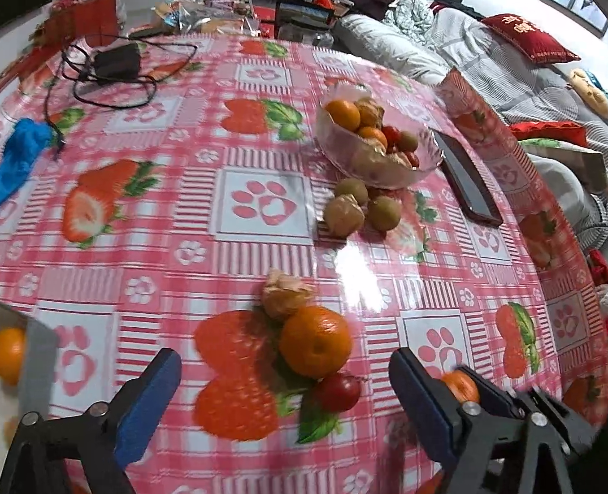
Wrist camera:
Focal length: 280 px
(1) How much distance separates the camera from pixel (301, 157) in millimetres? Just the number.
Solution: 239
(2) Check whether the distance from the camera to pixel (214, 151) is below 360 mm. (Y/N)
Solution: Y
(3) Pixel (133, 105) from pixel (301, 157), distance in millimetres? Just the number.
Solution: 194
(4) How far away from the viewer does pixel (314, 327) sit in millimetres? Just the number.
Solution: 127
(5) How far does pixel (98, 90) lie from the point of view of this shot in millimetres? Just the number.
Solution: 243
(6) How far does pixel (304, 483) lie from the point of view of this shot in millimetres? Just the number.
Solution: 109
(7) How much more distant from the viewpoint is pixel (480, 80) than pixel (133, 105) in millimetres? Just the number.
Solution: 995
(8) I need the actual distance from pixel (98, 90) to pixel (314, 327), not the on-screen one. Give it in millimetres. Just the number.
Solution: 386
